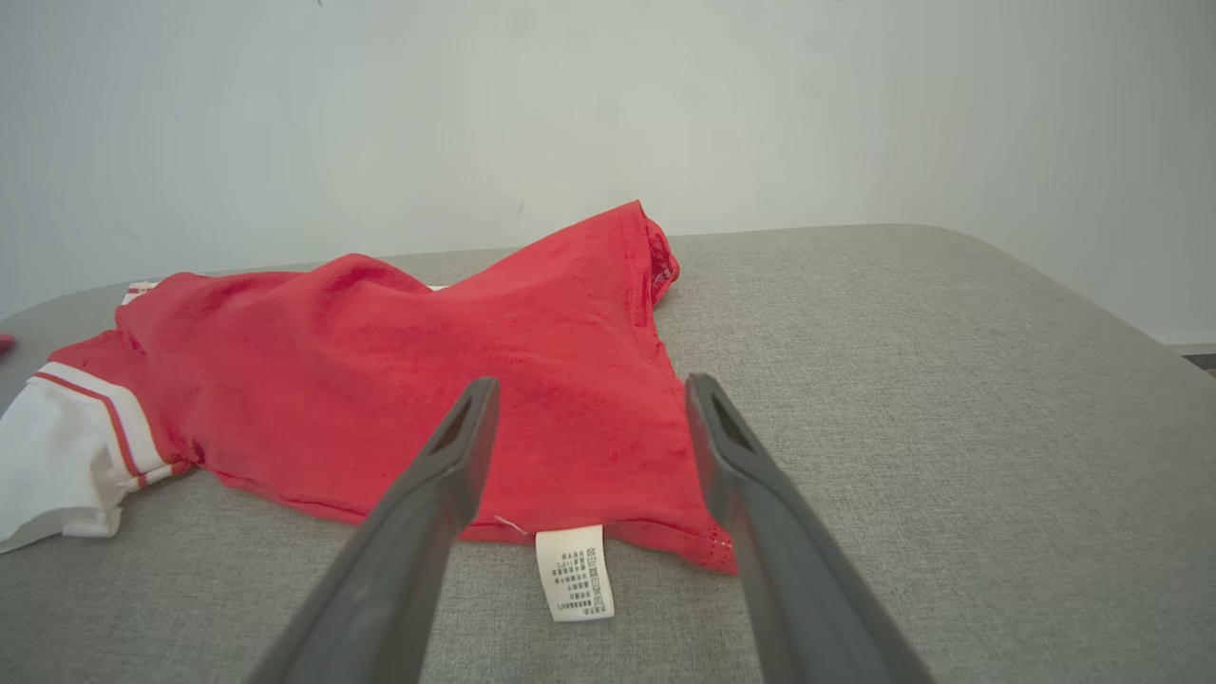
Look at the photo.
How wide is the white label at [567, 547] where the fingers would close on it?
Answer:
2.4cm
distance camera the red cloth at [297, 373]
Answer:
22.9cm
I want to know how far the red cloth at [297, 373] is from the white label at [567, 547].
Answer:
16.7cm
